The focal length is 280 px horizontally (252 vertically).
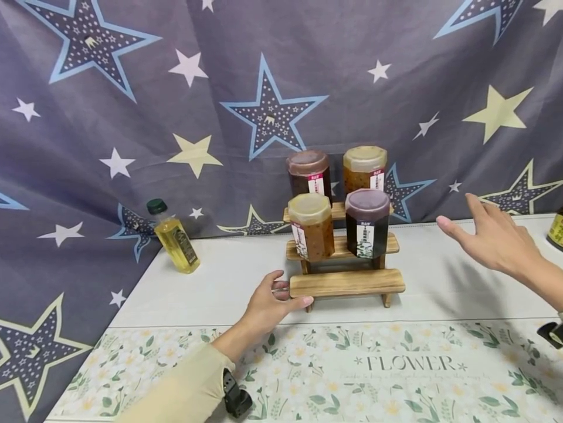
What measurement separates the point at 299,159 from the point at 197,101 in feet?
0.797

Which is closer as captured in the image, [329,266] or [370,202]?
[370,202]

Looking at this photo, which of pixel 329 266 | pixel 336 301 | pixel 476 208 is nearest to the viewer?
pixel 476 208

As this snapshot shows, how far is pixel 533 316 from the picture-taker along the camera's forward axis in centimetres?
43.2

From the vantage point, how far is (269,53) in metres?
0.445

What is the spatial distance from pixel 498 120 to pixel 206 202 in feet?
2.078

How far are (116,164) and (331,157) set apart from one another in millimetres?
422

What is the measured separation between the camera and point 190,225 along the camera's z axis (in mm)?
724

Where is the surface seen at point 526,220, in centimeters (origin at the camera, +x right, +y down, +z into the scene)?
(55.9, 2.2, 61.4)

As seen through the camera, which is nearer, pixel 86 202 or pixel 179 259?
pixel 86 202

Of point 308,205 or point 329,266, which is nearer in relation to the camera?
point 308,205

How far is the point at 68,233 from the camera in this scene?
513mm

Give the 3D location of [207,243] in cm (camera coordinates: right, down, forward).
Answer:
(-19.3, 9.5, 76.2)

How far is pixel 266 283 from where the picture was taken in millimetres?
482

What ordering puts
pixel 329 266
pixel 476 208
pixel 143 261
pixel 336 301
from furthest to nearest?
1. pixel 143 261
2. pixel 329 266
3. pixel 336 301
4. pixel 476 208

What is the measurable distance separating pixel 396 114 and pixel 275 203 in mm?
309

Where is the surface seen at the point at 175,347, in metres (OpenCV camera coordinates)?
(-0.184, 0.262, 0.504)

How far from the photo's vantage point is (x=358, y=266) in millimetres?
599

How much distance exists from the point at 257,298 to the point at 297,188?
0.208 metres

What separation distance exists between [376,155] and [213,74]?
32.2cm

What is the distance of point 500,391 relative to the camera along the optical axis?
357 mm

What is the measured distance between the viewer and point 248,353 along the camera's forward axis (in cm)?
46.9

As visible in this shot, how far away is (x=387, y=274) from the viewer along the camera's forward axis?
491 millimetres
